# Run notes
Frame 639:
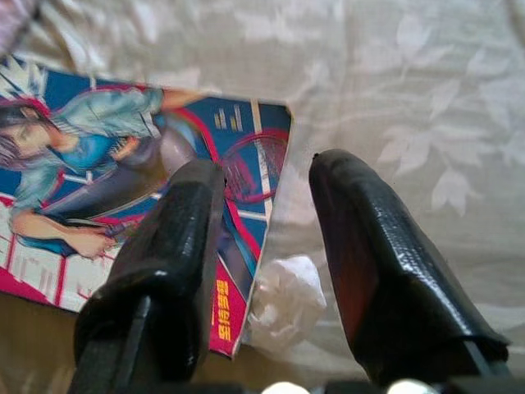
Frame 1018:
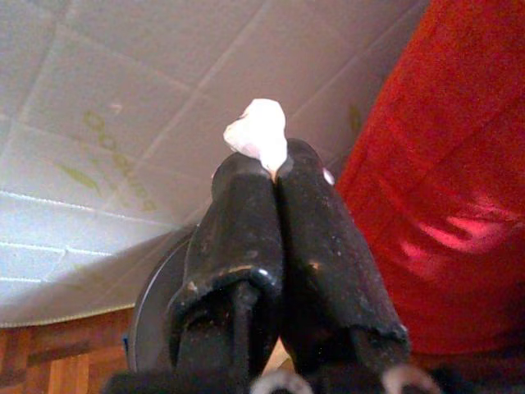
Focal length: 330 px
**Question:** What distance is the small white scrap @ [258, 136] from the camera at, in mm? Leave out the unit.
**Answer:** 75

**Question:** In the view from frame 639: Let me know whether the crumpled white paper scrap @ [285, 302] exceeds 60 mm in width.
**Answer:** no

